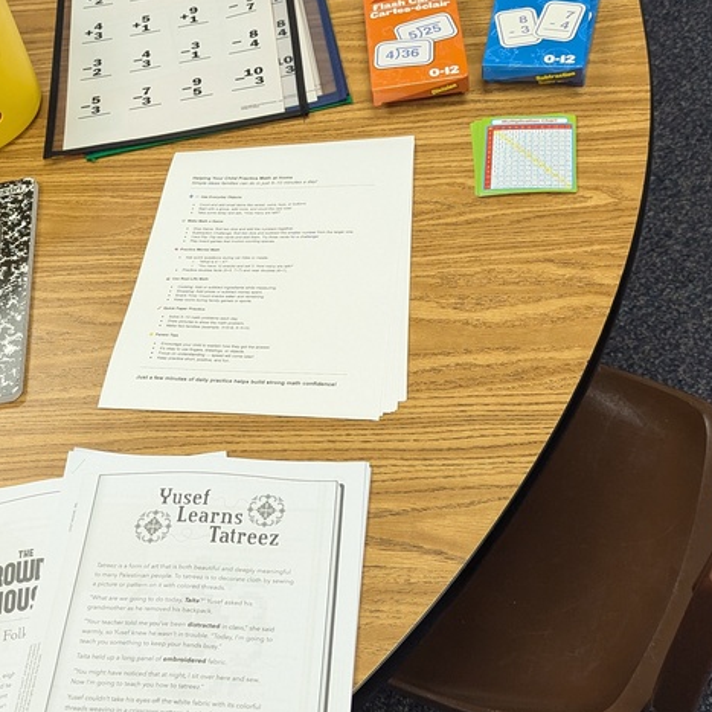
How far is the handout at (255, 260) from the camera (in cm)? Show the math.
Endpoints: (107, 367), (408, 367)
Real size ≈ 24.7 cm
Size in pixels = 408 - 107 = 301 px
Focal length ≈ 1080 px
Depth = focal length * real size / size in pixels = 1080 * 24.7 / 301 = 88.6 cm
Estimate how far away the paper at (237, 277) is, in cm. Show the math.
Endpoints: (104, 375), (408, 375)
Real size ≈ 24.9 cm
Size in pixels = 408 - 104 = 304 px
Depth = focal length * real size / size in pixels = 1080 * 24.9 / 304 = 88.5 cm
